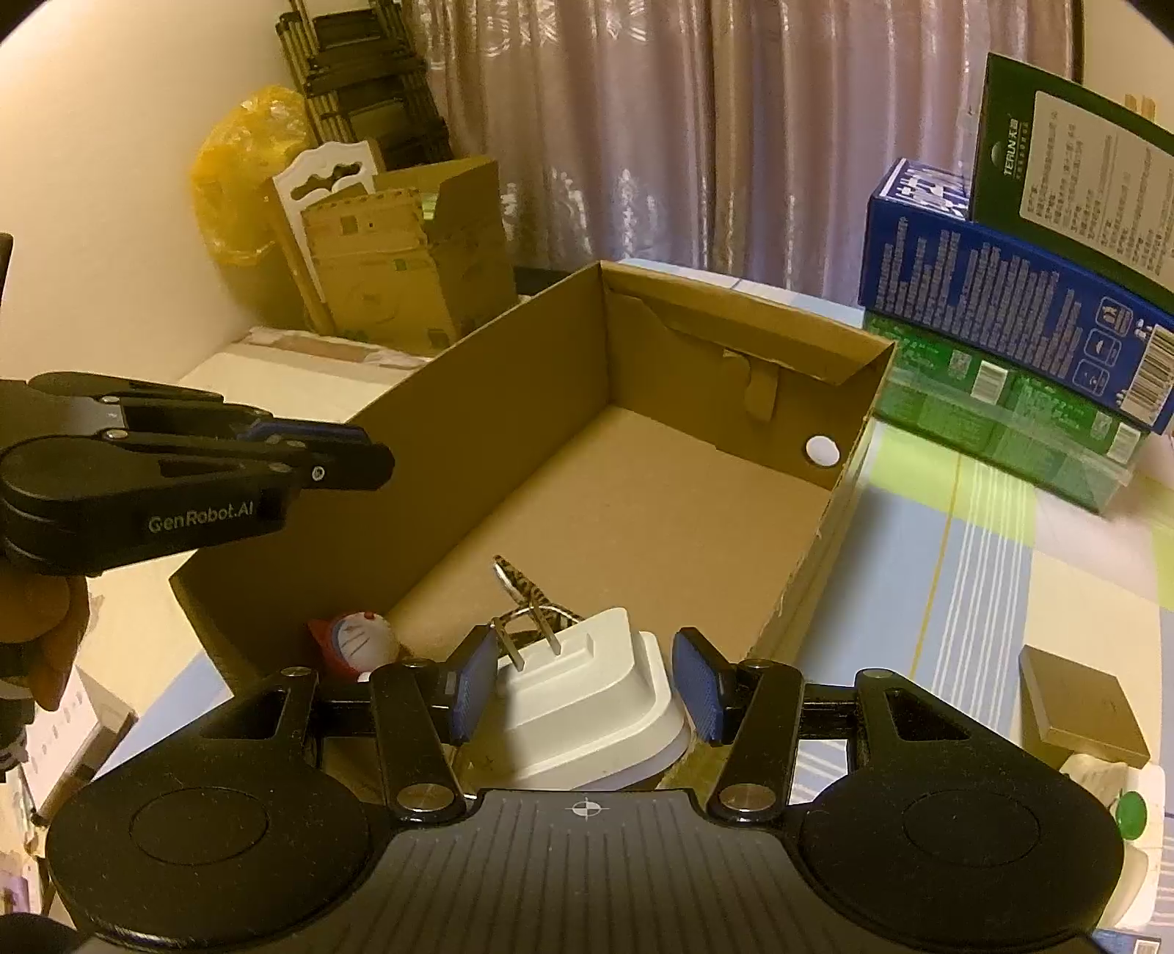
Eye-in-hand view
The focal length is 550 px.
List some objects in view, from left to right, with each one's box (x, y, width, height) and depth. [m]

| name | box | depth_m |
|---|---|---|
| open cardboard box | [172, 263, 720, 428] | 0.399 |
| yellow plastic bag | [189, 85, 128, 181] | 0.928 |
| white wooden chair | [272, 141, 110, 194] | 1.056 |
| open cardboard box | [303, 156, 214, 198] | 0.980 |
| dark green box | [864, 313, 278, 198] | 0.336 |

